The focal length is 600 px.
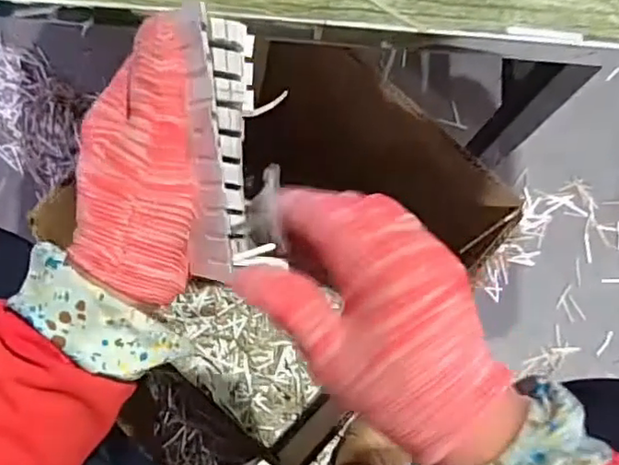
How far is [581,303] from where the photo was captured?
82.5cm

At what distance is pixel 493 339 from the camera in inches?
31.98

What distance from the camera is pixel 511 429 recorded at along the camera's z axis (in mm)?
250

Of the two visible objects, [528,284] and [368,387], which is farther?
[528,284]

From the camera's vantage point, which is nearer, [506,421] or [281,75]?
[506,421]

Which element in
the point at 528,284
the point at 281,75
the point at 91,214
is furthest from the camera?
the point at 528,284

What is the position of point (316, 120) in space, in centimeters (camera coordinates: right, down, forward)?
(0.6, -11.7, 67.2)

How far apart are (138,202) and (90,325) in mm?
62

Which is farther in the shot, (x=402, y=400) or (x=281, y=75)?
(x=281, y=75)

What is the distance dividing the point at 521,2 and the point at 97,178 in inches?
9.44

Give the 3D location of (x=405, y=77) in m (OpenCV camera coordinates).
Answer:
(0.128, -0.205, 0.877)

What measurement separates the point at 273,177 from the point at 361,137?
1.333 feet

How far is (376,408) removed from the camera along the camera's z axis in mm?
246

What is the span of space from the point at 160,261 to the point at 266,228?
5.2 centimetres

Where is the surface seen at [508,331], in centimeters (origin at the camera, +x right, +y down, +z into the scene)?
(26.2, 13.6, 81.0)

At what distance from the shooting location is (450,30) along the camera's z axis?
1.104ft

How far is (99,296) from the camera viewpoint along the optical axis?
0.27 m

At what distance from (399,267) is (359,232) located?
0.02 meters

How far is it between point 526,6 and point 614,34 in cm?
4.7

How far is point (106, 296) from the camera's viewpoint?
0.27 m

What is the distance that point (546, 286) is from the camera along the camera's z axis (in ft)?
2.71

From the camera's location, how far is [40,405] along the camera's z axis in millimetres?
276

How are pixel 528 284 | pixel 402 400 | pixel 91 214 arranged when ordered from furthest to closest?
pixel 528 284, pixel 91 214, pixel 402 400
